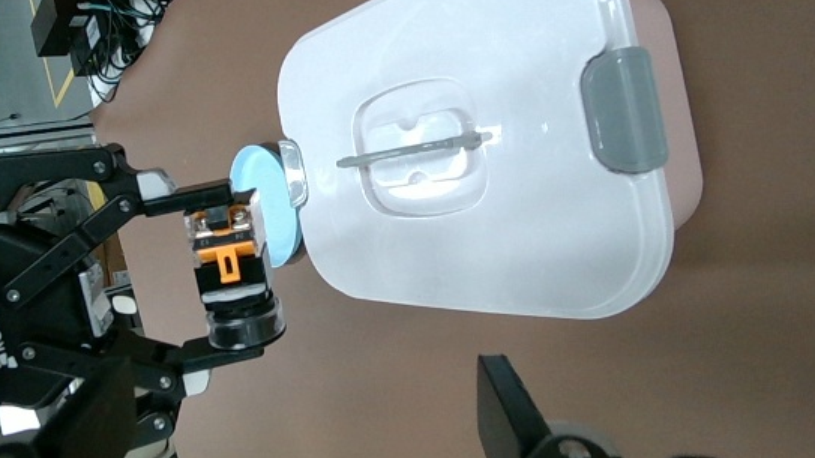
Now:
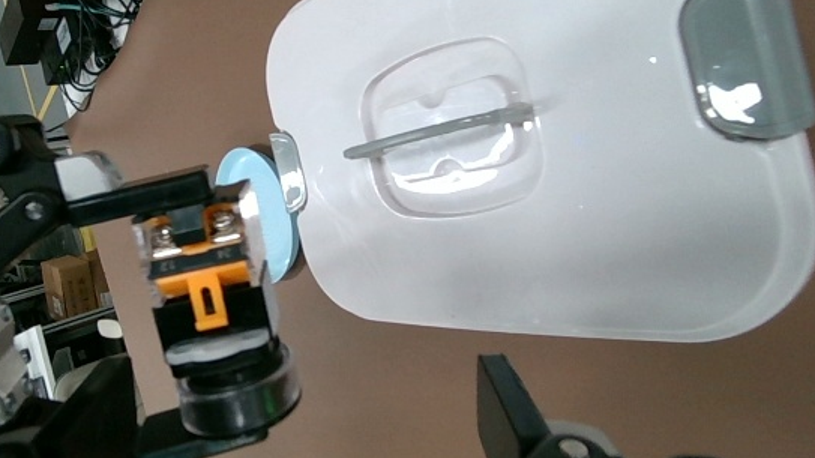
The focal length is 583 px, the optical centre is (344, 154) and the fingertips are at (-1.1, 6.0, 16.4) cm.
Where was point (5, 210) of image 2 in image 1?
[107, 205]
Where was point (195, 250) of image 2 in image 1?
[222, 233]
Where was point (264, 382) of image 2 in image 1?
[262, 317]
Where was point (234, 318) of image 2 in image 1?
[244, 276]
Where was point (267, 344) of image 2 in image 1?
[264, 293]
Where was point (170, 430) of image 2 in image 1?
[201, 348]
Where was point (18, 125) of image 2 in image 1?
[115, 151]
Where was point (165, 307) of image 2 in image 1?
[202, 267]
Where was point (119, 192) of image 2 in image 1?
[175, 196]
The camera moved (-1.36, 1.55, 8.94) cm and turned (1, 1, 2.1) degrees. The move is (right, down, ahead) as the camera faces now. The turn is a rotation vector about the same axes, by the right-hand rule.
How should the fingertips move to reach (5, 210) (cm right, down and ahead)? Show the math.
In image 1: (107, 205)
Lens distortion: small
With the camera's turn undone = (107, 205) rotated by (-1, -1, -2.1) degrees = (97, 225)
Disparity in x = 97 - 5 = 92 px
Pixels from centre = 97 - 344 = -247 px
Depth = (focal length × move right - pixels from centre × move ahead) / disparity = (583 × (-1.36) - (-247) × 8.94) / 92 = (-792.88 - (-2208.18)) / 92 = 1415.3 / 92 = 15.4 cm
Right of the camera = (x - centre x) × depth / focal length = (5 - 344) × 15.4 / 583 = -9.0 cm
Down from the camera = (y - centre y) × depth / focal length = (210 - 154) × 15.4 / 583 = 1.5 cm
Offset = (right, down, depth) - fingertips = (-9.0, 1.5, 15.4) - (-1.1, 6.0, 16.4) = (-7.9, -4.5, -1.0) cm
If I closed now, would that point be between the fingertips? no
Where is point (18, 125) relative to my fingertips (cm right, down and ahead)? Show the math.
In image 1: (115, 151)
Lens distortion: small
With the camera's turn undone = (115, 151) rotated by (-1, -1, -2.1) degrees = (103, 170)
Disparity in x = 103 - 18 = 85 px
Pixels from centre = 103 - 344 = -241 px
Depth = (focal length × move right - pixels from centre × move ahead) / disparity = (583 × (-1.36) - (-241) × 8.94) / 85 = (-792.88 - (-2154.54)) / 85 = 1361.66 / 85 = 16.0 cm
Right of the camera = (x - centre x) × depth / focal length = (18 - 344) × 16.0 / 583 = -8.9 cm
Down from the camera = (y - centre y) × depth / focal length = (125 - 154) × 16.0 / 583 = -0.8 cm
Offset = (right, down, depth) - fingertips = (-8.9, -0.8, 16.0) - (-1.1, 6.0, 16.4) = (-7.8, -6.8, -0.4) cm
If I closed now, would that point be between the fingertips? no
